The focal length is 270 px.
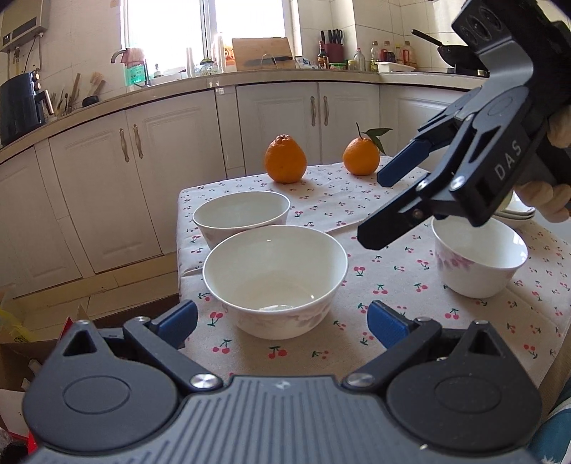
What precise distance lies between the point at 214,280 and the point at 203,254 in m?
0.122

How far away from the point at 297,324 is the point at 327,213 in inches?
9.69

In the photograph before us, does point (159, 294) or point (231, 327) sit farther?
point (159, 294)

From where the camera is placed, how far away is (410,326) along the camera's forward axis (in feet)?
0.314

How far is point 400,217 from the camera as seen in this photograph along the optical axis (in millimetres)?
122

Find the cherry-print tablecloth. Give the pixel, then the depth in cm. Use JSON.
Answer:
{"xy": [392, 282], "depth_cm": 24.8}

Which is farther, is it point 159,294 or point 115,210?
point 159,294

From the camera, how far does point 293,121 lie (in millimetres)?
1116

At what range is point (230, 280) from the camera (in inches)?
8.55

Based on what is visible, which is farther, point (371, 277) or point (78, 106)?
point (78, 106)

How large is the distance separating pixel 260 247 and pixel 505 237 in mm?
266

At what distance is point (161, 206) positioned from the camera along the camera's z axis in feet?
3.504

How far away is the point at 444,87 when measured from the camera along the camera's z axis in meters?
0.807

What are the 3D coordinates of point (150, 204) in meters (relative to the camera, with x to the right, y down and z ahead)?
(-0.572, -0.152, 1.042)

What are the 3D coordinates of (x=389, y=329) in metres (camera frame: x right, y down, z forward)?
(0.048, 0.041, 0.110)

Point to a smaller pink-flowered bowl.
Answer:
(478,261)

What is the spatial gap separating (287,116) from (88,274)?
47.61 inches

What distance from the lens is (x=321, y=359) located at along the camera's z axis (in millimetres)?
180

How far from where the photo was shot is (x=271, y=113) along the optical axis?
41.89 inches
